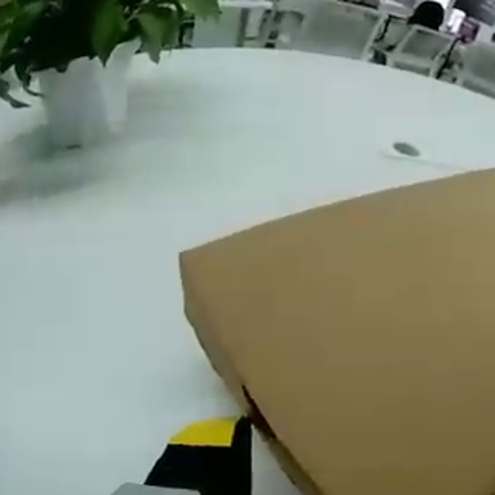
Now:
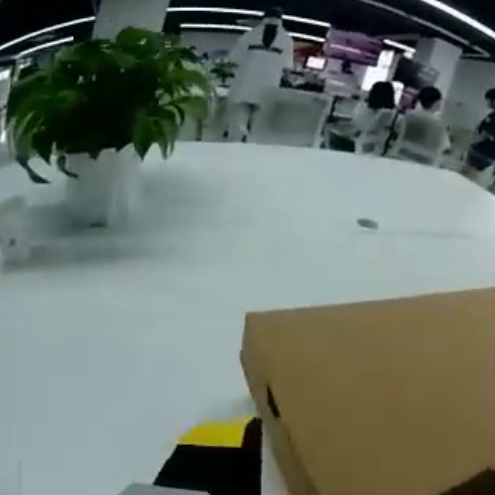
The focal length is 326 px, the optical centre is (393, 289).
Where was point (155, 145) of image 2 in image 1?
[171, 53]
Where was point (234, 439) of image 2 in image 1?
on the gripper
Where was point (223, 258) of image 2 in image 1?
[204, 185]
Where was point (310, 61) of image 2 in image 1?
out of view
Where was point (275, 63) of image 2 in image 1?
out of view
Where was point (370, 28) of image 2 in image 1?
out of view
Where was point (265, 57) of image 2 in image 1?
out of view
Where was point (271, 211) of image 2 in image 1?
[283, 124]
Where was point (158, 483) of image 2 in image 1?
on the gripper
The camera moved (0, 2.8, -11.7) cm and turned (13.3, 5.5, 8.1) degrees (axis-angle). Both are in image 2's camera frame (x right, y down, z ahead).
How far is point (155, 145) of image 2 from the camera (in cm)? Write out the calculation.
Same point in image 1: (171, 53)
Lens distortion: too large to triangulate
Estimated depth ≈ 69.6 cm
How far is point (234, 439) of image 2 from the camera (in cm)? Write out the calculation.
Same point in image 1: it moves with the camera, so can't triangulate
Estimated depth ≈ 9.0 cm
